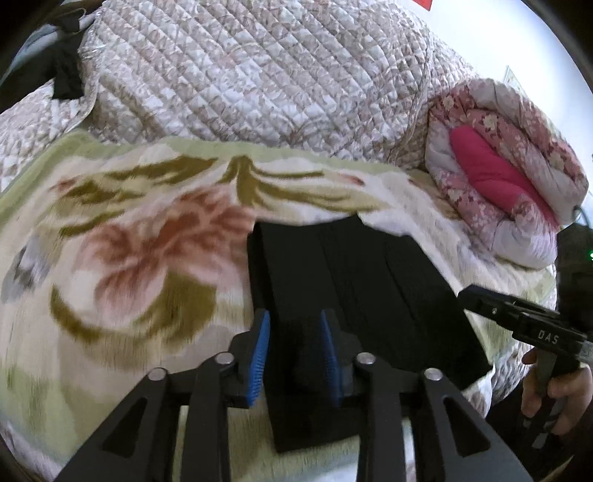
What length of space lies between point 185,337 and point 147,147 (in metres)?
0.312

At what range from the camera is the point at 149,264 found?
184mm

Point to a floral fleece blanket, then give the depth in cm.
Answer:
(122,259), 18.3 cm

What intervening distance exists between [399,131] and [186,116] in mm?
491

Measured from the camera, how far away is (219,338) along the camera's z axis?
0.493ft

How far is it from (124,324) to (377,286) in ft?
0.701

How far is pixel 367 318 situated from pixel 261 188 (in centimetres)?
24.0

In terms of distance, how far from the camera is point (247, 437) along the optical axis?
0.349 ft

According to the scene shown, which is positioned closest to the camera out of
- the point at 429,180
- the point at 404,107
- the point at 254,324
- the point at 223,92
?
the point at 254,324

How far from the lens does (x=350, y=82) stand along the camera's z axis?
0.371m

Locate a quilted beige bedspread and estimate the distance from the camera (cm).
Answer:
(259,81), 35.8 cm

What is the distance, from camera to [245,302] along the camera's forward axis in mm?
175

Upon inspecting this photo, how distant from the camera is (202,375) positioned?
0.066 meters

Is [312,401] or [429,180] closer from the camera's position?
[312,401]

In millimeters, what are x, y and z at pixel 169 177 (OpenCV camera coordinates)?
(-181, -114, 285)

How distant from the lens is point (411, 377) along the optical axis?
0.222 feet

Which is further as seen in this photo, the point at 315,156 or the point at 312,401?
the point at 315,156

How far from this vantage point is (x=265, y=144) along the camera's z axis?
43.3 cm

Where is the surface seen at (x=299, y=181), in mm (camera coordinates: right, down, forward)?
(11, -114, 338)

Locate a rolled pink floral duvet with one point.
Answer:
[500, 178]
